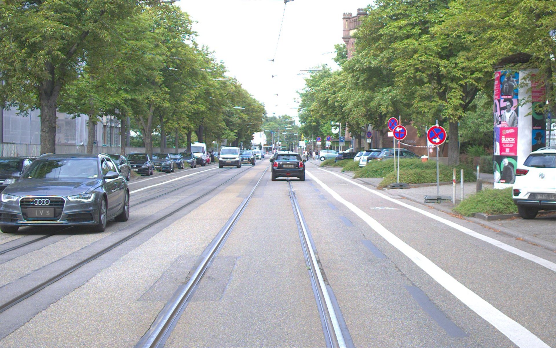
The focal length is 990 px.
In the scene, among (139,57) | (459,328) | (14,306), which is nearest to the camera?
(459,328)

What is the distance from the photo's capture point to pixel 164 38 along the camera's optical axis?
5732 cm

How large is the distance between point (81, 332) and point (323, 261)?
613cm

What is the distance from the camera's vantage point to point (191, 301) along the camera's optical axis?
10030 mm

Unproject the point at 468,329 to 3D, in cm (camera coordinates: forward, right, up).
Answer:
(852, 165, -135)

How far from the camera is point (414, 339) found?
26.3ft

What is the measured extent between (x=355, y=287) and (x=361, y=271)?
1.57 m

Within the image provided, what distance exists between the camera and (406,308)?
9750mm

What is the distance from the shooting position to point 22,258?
13748 millimetres

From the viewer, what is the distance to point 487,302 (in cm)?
1019

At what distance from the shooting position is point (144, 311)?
9.25 meters

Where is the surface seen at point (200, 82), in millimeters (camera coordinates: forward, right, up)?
(78349, -5949, 6902)

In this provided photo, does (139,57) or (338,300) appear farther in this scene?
(139,57)

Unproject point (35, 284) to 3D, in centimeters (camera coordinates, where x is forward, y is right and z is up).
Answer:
(1109, -269, -127)

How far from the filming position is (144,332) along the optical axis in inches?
324

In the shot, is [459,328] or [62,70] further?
[62,70]

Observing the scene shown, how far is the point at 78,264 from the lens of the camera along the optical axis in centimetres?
1314

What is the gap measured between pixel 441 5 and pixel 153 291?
35371 mm

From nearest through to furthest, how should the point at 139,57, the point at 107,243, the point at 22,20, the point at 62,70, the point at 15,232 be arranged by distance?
the point at 107,243 < the point at 15,232 < the point at 22,20 < the point at 62,70 < the point at 139,57

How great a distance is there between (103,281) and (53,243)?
491cm

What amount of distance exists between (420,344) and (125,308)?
119 inches

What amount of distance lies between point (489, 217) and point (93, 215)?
366 inches
